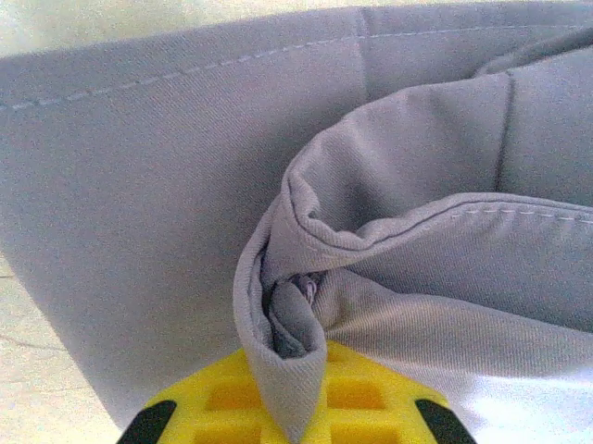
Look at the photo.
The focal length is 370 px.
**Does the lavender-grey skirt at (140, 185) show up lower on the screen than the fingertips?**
no

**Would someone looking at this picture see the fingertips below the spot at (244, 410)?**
no

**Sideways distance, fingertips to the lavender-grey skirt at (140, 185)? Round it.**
4 cm to the left

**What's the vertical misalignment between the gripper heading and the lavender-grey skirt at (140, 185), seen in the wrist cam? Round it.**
4 cm up

